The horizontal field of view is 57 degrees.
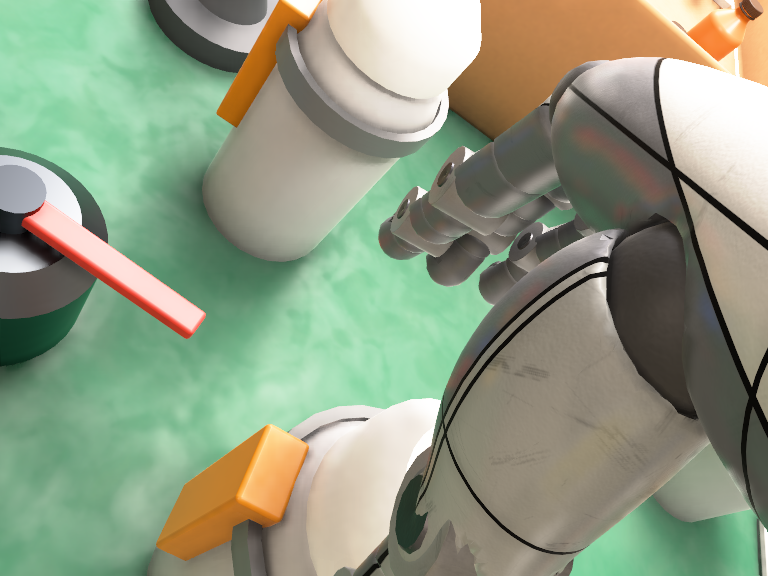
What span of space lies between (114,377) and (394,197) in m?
0.262

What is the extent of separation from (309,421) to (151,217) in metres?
0.225

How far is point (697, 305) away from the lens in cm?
7.5

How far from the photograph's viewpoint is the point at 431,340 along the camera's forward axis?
0.515m

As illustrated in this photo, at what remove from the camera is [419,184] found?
1.911 ft

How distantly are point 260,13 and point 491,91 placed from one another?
0.688ft

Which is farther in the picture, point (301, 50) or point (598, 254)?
point (301, 50)

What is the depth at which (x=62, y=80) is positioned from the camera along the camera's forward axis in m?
0.447

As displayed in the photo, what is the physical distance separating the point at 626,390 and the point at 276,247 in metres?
0.388

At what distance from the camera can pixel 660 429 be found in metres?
0.084

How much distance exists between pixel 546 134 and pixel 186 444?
0.307 m

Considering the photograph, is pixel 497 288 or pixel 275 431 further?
pixel 275 431

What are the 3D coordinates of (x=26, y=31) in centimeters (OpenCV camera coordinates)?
(-22.5, -16.2, 44.9)

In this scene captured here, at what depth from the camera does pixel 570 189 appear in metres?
0.116

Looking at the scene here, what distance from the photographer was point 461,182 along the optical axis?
17.1 cm

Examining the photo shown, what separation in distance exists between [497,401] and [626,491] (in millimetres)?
20

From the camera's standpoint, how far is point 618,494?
3.56 inches

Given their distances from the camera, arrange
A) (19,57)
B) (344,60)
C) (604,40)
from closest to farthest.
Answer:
(344,60)
(19,57)
(604,40)

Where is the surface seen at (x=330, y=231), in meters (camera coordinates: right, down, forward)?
(-0.038, -0.040, 0.510)

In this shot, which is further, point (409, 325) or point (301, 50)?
point (409, 325)

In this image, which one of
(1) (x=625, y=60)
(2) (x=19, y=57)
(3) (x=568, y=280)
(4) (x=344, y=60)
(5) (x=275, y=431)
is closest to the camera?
(3) (x=568, y=280)

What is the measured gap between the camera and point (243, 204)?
1.419ft

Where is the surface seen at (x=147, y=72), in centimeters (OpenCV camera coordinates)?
(-16.1, -14.7, 48.6)
